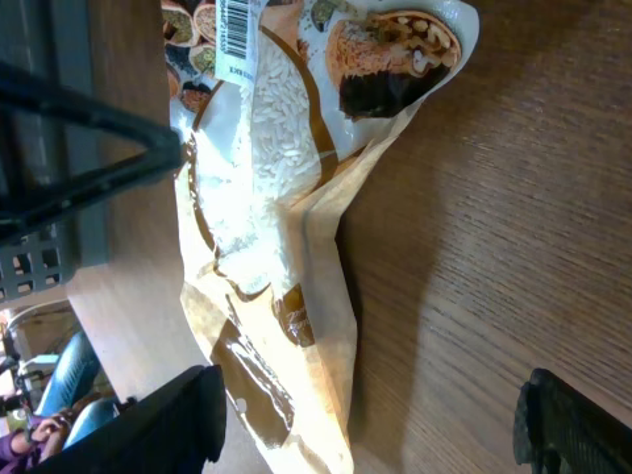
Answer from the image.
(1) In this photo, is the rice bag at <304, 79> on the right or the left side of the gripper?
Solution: left
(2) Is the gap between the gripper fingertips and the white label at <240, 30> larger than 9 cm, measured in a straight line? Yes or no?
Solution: yes
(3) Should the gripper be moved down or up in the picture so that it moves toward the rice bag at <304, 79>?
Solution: up
